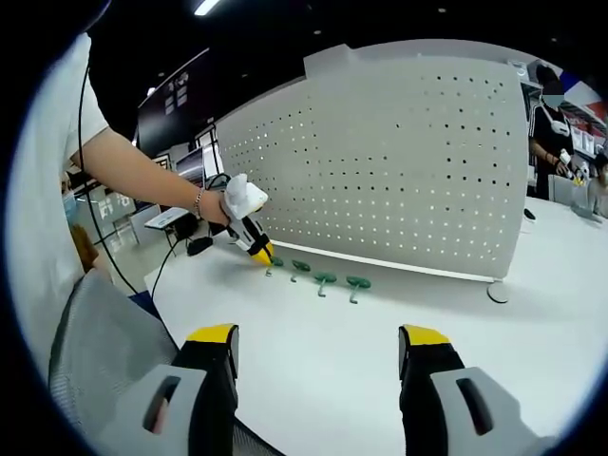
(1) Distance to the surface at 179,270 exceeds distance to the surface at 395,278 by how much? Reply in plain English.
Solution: Something like 14.3 cm.
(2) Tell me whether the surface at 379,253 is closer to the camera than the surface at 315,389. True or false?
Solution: False.
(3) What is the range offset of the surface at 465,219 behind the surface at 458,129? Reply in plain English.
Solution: My estimate is 4.9 cm.
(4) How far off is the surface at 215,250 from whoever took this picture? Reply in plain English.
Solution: That's 57.4 cm.
